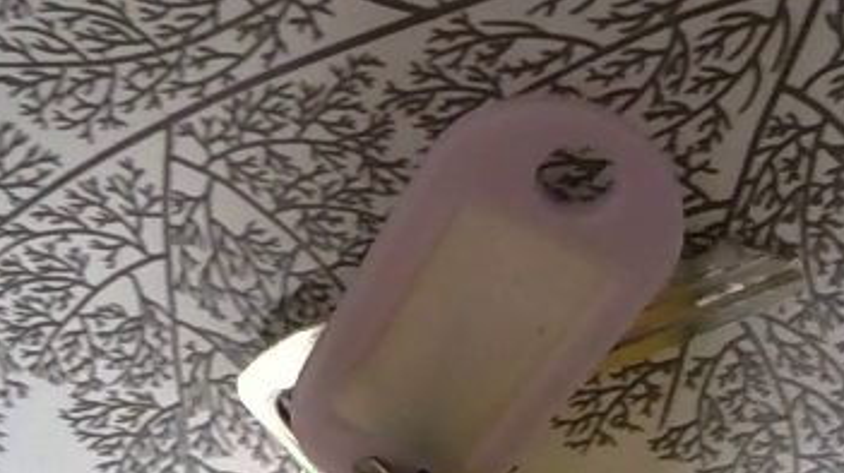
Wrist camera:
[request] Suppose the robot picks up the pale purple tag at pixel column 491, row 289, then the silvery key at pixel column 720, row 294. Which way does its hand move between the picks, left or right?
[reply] Right
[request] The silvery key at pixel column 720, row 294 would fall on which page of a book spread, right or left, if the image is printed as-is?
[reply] Right
